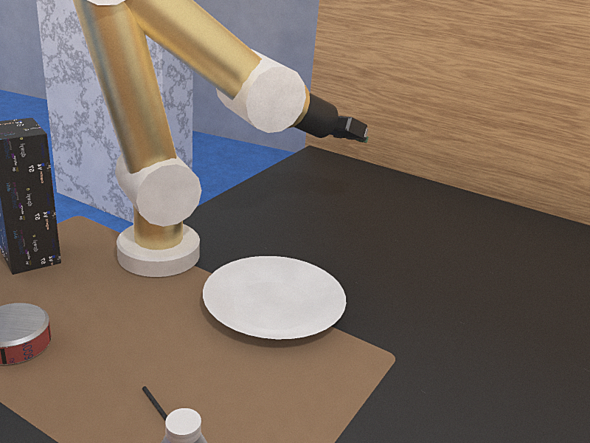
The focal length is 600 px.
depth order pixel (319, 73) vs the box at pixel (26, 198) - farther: pixel (319, 73)
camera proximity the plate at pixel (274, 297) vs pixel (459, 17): plate at pixel (274, 297)
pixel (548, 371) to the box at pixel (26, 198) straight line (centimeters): 74.8
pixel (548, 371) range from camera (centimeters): 79.3
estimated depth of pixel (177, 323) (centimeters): 81.4
